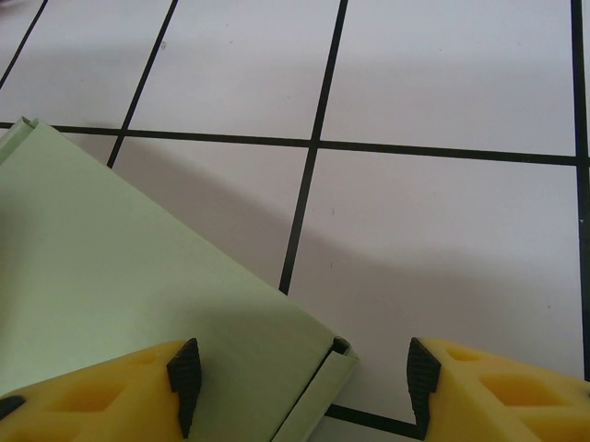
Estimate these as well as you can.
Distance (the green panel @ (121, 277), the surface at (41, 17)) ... 22.3 cm
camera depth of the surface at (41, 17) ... 23.3 cm
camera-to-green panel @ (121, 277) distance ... 11.0 cm
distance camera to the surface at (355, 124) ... 15.6 cm
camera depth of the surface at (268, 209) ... 15.1 cm
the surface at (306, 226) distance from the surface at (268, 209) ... 1.8 cm
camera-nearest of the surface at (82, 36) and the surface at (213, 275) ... the surface at (213, 275)
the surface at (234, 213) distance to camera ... 15.4 cm
